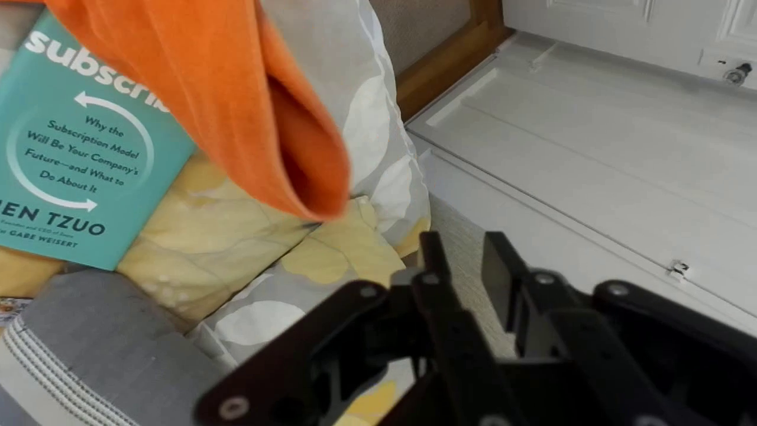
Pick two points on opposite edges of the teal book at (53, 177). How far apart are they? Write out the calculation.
Actual span ~ 19.9 cm
Edges: (7, 247), (122, 76)
Apparent span = sqrt((122 - 7)**2 + (247 - 76)**2) = 206 px
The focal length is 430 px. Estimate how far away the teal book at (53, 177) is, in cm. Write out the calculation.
Depth = focal length * actual span / apparent span = 430 * 19.9 / 206 = 41.5 cm
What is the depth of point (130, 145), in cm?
43.0
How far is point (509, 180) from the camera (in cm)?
133.3
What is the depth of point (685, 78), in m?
1.36
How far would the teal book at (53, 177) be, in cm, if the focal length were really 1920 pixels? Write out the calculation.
Depth = focal length * actual span / apparent span = 1920 * 19.9 / 206 = 185.5 cm
